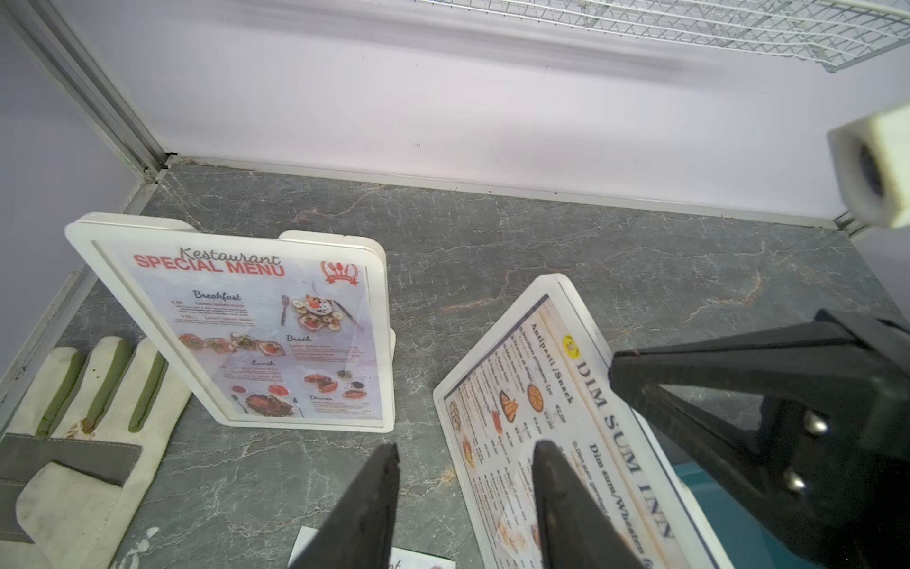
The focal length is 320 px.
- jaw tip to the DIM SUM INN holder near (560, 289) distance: 4.4 inches
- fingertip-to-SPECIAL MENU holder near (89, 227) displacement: 7.7 inches to the left / 1.4 inches up / 4.0 inches forward
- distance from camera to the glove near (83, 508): 10.6 inches
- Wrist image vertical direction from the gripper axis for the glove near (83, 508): down
